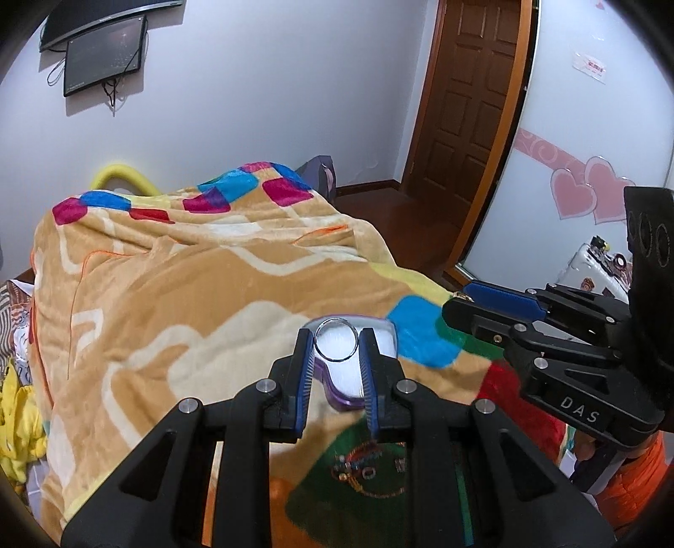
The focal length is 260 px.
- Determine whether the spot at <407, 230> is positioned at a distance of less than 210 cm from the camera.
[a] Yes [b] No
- [a]
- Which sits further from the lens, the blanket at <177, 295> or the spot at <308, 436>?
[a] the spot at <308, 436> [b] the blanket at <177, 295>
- [b]
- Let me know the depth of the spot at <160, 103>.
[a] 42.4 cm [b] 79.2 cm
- [b]
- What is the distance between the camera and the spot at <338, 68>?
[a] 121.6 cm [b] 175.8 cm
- [a]
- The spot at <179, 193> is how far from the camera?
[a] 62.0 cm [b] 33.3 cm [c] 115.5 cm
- [a]
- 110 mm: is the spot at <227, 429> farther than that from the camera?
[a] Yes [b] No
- [b]
